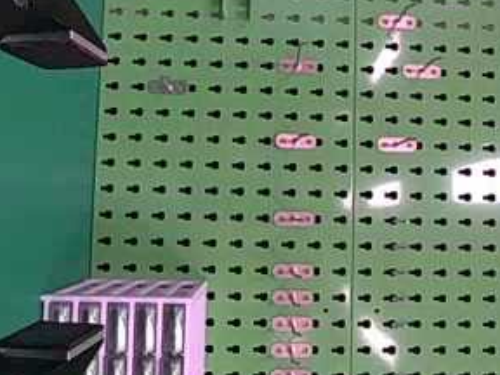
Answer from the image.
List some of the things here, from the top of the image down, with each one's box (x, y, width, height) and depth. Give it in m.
pink pegboard hook: [378, 14, 40, 17], 0.732 m
pink pegboard hook: [278, 59, 43, 16], 0.723 m
pink pegboard hook: [403, 64, 40, 16], 0.731 m
pink pegboard hook: [276, 134, 42, 15], 0.713 m
pink pegboard hook: [377, 137, 41, 16], 0.720 m
pink pegboard hook: [274, 212, 42, 15], 0.706 m
pink pegboard hook: [273, 264, 41, 16], 0.701 m
pink pegboard hook: [273, 290, 41, 16], 0.700 m
pink pegboard hook: [271, 316, 43, 19], 0.697 m
pink pegboard hook: [271, 342, 41, 19], 0.696 m

